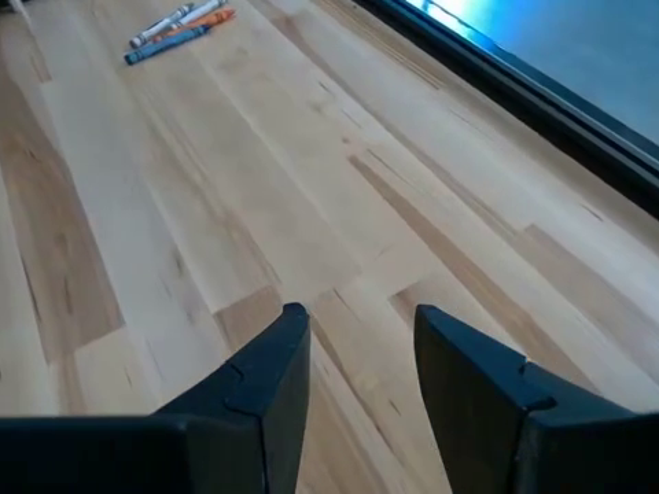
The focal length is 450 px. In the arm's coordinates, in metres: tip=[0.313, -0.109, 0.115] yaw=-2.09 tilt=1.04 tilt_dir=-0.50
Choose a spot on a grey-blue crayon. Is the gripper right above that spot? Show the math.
Grey-blue crayon: pixel (176, 40)
Spot straight below the gripper: (359, 456)
Error right in the image ≈ -0.161 m
Error up in the image ≈ 0.364 m
Image right, in the arm's axes = (cos(yaw), sin(yaw)) = (cos(-2.09), sin(-2.09)) = (-0.496, -0.868)
Image up, in the arm's axes = (-sin(yaw), cos(yaw)) = (0.868, -0.496)
Move = error right * image right + error up * image up = -0.161 * (-0.496, -0.868) + 0.364 * (0.868, -0.496) = (0.396, -0.041) m
Target = tip + move = (0.313, -0.109) + (0.396, -0.041) = (0.709, -0.150) m
Distance to move = sqrt(0.396^2 + (-0.041)^2) = 0.398 m
Lined up (within 0.02 m)? 0.398 >= 0.02, so no
